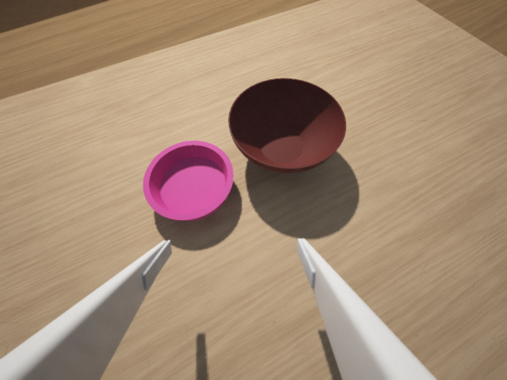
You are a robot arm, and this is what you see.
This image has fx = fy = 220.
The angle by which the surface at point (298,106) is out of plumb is 39 degrees.
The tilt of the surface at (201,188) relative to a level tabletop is 0 degrees.
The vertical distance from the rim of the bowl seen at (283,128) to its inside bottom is 3.3 cm.
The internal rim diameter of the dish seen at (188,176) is 5.8 cm.
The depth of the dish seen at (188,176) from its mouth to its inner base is 1.2 cm.
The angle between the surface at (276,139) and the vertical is 90 degrees.
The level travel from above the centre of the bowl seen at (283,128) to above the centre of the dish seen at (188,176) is 8.3 cm.
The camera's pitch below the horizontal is 65 degrees.
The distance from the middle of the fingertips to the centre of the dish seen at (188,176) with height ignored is 6.7 cm.
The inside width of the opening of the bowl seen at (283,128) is 8.4 cm.
